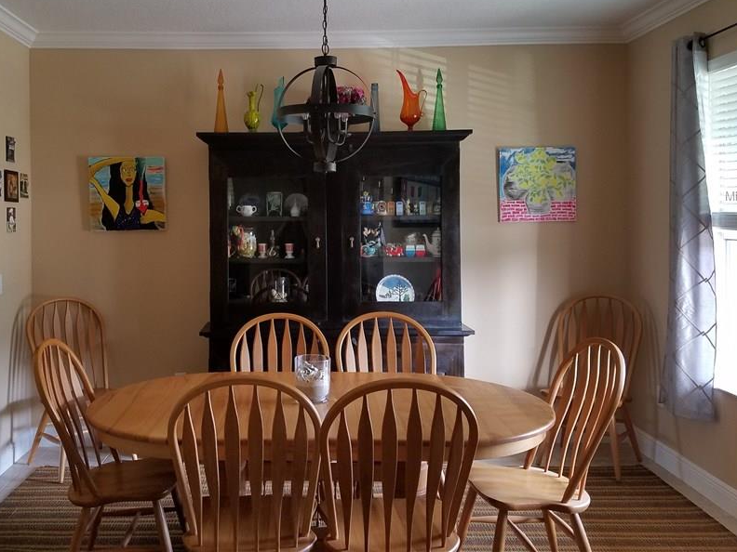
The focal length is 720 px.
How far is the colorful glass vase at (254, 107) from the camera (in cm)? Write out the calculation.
Opposite edges: (256, 84), (251, 131)
Physical size ≈ 29.8 cm
Size in pixels = √((256 − 251)² + (131 − 84)²) = 47 px
Depth = focal length × physical size / size in pixels = 720 × 29.8 / 47 = 456.5 cm
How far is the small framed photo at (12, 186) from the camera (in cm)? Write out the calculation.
Opposite edges: (11, 170), (11, 202)
Physical size ≈ 19.9 cm
Size in pixels = 202 − 170 = 32 px
Depth = focal length × physical size / size in pixels = 720 × 19.9 / 32 = 447.7 cm
